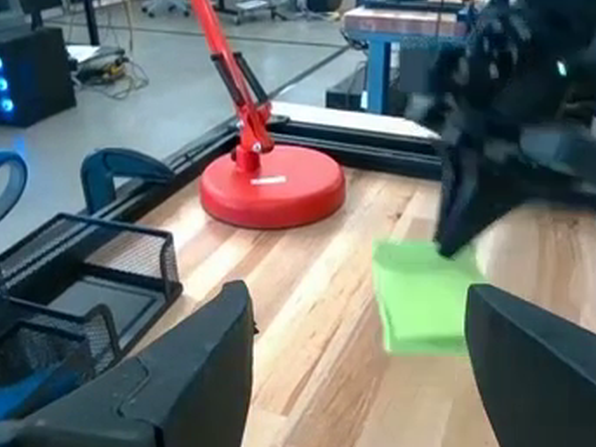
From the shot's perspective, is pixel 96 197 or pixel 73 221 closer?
pixel 73 221

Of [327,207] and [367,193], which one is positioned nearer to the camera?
[327,207]

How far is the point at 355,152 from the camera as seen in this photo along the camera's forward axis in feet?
2.13

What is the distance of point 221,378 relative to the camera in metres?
0.08

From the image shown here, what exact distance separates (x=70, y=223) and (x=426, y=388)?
12.60 inches

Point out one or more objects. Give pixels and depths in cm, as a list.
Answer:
- table (351,402): 34.3 cm

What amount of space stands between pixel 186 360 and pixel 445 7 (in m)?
1.75

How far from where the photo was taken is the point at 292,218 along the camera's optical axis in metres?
0.53

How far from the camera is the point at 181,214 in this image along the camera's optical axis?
561 millimetres

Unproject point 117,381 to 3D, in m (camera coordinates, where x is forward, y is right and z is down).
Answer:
(0.068, -0.021, 0.019)

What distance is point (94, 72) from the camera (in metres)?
4.04

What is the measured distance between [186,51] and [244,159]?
445.5 centimetres

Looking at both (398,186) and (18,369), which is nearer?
(18,369)

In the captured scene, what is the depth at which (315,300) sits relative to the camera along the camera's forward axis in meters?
0.43

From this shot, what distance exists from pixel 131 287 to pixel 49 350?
10.5cm

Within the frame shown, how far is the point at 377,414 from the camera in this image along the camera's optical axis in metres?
0.33

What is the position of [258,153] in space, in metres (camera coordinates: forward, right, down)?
(0.566, -0.039, -0.070)

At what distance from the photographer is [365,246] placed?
0.50 metres
